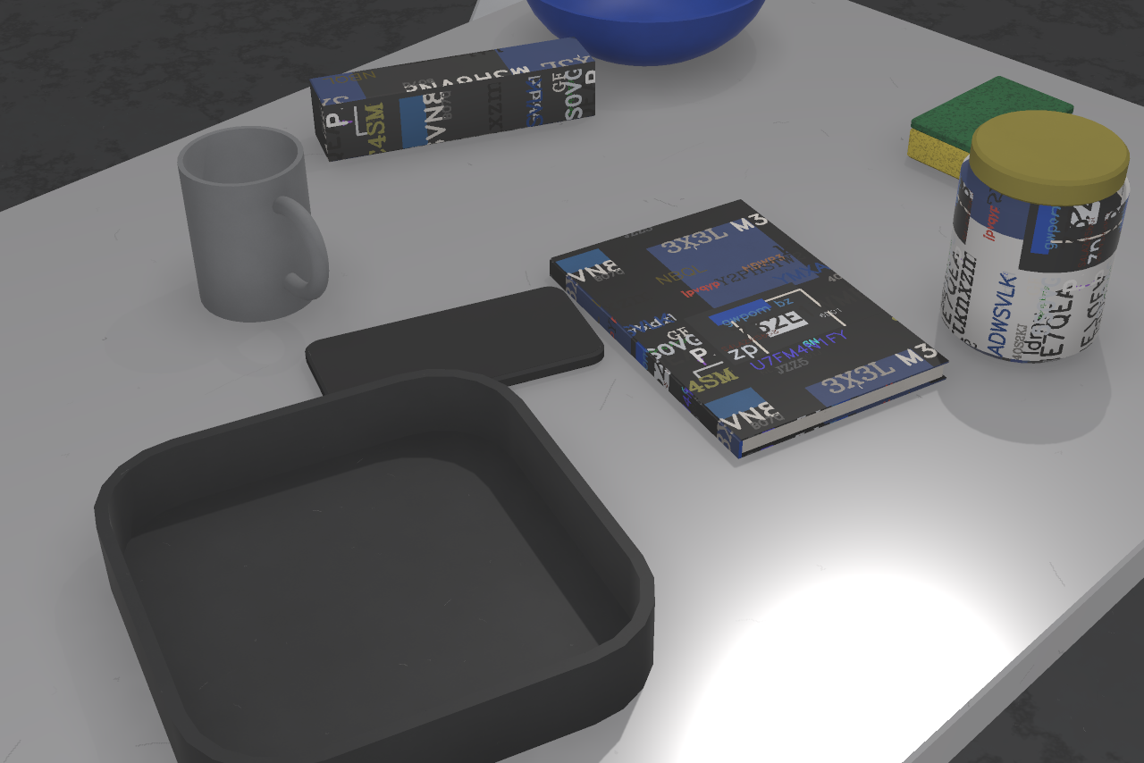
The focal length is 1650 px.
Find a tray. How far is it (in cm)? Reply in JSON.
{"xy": [375, 581], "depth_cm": 75.3}
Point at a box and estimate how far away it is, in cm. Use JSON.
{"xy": [452, 97], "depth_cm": 107.6}
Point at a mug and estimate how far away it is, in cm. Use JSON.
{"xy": [251, 223], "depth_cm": 88.9}
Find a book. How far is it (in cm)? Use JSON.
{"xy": [745, 325], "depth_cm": 89.9}
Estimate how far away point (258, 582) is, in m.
0.753
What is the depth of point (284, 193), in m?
0.890
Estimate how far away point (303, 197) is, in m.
0.908
